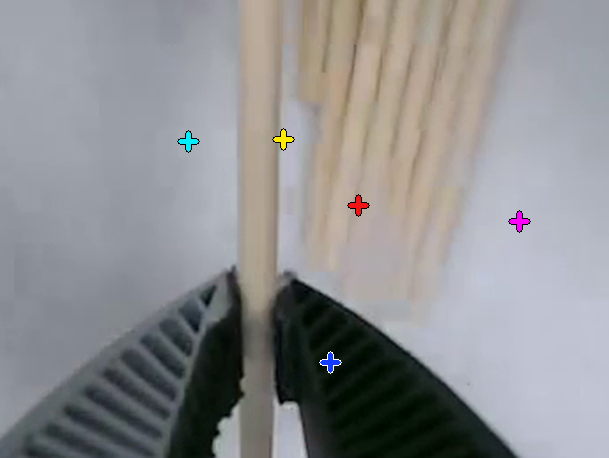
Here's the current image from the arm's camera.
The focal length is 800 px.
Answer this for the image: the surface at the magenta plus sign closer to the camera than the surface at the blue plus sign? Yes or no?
no
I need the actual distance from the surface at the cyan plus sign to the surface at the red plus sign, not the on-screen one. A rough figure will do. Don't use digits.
four centimetres
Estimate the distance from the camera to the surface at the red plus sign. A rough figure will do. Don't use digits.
eighteen centimetres
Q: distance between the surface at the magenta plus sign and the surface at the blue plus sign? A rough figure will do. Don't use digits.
eight centimetres
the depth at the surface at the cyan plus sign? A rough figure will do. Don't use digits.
nineteen centimetres
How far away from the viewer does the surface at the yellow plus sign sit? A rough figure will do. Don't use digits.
eighteen centimetres
